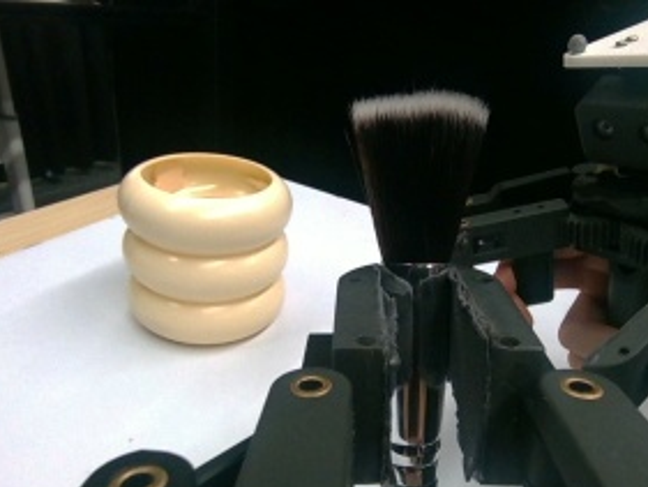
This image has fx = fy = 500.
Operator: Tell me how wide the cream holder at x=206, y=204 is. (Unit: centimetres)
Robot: The cream holder at x=206, y=204: about 9.6 centimetres.
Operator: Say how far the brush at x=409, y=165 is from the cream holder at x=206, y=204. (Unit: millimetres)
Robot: They're about 210 millimetres apart.
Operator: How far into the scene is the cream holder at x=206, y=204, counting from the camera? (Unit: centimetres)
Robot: Looks like 27.0 centimetres.
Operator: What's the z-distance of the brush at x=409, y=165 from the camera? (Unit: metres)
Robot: Somewhere near 0.084 metres.
